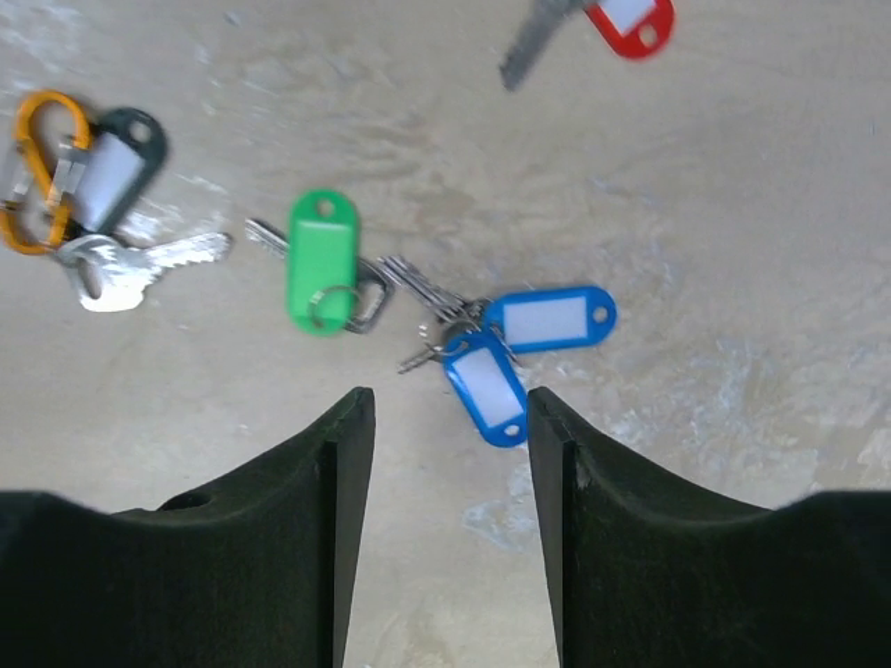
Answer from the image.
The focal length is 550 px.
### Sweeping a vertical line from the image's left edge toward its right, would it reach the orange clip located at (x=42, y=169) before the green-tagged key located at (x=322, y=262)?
yes

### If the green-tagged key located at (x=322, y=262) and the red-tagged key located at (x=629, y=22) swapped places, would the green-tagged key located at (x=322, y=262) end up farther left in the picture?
no

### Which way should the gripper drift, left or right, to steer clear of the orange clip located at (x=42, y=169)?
right

